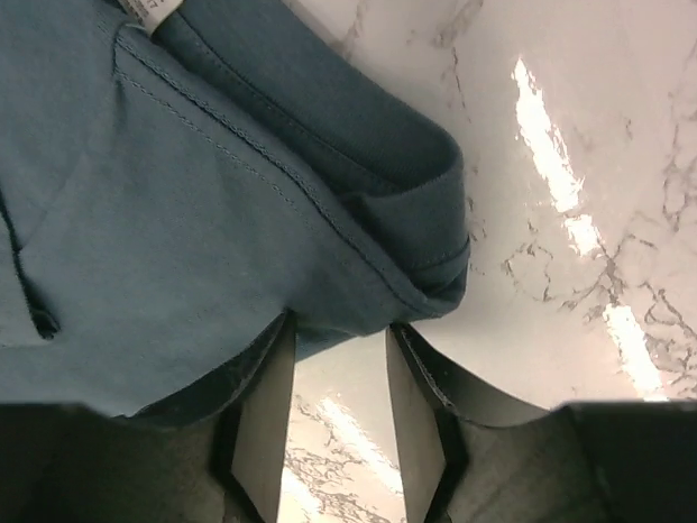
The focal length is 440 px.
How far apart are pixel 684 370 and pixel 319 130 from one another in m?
0.137

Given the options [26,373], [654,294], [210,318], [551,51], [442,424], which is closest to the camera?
[442,424]

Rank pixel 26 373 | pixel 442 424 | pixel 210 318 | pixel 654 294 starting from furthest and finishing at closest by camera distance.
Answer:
pixel 26 373, pixel 210 318, pixel 654 294, pixel 442 424

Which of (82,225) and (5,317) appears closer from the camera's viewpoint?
(82,225)

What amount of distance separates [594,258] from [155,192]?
0.441 feet

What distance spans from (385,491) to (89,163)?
0.181 m

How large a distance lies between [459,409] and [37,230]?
0.509 feet

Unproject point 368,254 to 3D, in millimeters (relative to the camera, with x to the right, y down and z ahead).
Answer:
(6, -2, 124)

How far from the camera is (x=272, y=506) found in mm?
101

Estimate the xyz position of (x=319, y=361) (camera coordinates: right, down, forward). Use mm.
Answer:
(-11, 39, 169)

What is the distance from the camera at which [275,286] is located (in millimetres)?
144

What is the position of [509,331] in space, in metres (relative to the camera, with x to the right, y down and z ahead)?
(0.053, 0.023, 0.145)

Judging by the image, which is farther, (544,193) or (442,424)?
(544,193)

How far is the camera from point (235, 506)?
6.9 centimetres

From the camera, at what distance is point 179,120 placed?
123 mm

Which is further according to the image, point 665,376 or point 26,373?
point 26,373

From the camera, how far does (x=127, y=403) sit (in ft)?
0.630

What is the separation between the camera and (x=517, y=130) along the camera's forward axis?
0.114 metres

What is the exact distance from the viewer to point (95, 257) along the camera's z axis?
15.4cm

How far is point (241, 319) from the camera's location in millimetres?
156

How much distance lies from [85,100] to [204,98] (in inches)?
1.55

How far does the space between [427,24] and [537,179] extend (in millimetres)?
50

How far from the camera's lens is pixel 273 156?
12.0 cm
